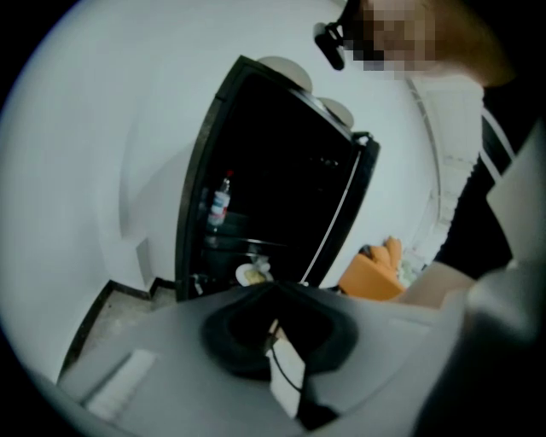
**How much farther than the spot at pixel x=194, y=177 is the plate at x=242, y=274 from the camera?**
Looks like 27.0 cm.

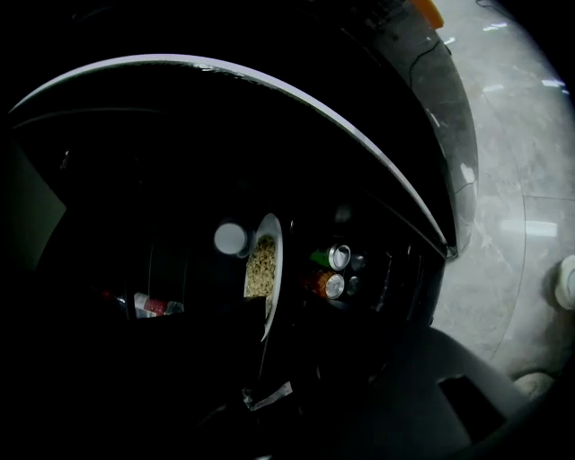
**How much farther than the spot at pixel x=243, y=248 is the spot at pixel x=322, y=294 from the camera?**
Looks like 9.8 cm.

